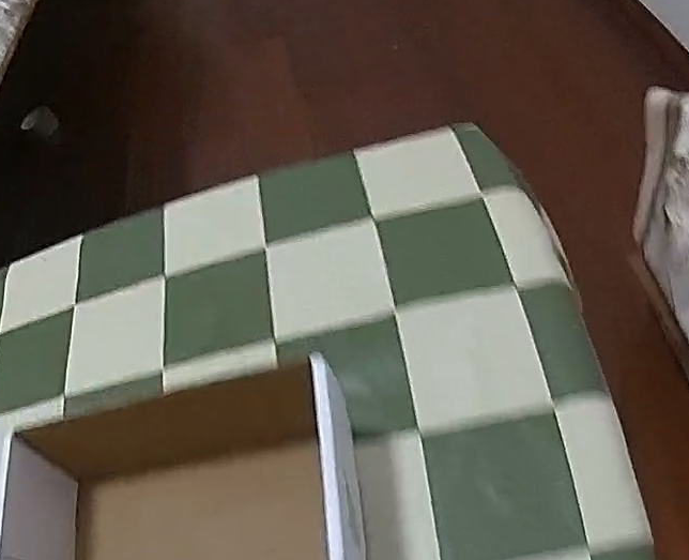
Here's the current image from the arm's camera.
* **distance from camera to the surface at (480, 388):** 360 mm.
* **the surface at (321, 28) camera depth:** 1508 mm.
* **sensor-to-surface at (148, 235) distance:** 500 mm.
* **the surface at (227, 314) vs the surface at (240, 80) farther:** The surface at (240, 80).
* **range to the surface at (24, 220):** 1333 mm.
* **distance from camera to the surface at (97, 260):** 498 mm.
